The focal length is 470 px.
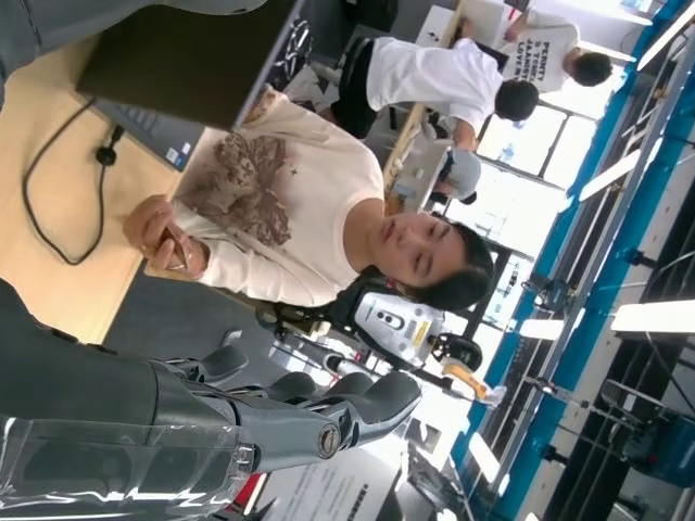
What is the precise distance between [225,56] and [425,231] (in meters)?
0.572

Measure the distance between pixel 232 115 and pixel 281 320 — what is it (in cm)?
206.8

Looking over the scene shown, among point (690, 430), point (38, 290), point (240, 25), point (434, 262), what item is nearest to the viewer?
point (240, 25)

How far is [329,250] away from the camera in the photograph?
0.957 m

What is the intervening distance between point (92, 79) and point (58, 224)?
6.76 inches

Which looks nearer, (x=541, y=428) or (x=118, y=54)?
(x=118, y=54)

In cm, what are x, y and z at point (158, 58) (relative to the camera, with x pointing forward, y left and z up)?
(39.7, 16.6, 17.8)

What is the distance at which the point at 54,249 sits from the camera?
1.693 feet

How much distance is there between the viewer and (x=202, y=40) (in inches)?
14.64

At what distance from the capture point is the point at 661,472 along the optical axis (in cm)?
183.7

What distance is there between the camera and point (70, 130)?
1.545 ft

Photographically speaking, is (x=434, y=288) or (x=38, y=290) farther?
(x=434, y=288)

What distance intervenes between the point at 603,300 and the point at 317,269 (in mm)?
3258

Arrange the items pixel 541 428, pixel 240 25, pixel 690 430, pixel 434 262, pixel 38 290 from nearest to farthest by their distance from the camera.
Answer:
pixel 240 25
pixel 38 290
pixel 434 262
pixel 690 430
pixel 541 428

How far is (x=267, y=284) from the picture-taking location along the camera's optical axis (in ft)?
3.031

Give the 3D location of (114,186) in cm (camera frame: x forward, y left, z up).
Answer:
(57.2, 29.8, 9.5)

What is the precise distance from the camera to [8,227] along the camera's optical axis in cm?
44.4

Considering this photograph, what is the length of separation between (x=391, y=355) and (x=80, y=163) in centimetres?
179.8

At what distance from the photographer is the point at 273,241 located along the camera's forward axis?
96.5 centimetres

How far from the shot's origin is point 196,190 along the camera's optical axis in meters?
0.996

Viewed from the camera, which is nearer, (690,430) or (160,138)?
(160,138)

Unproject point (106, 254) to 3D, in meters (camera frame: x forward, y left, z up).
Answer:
(0.613, 0.331, 0.008)

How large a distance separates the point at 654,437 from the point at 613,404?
173mm
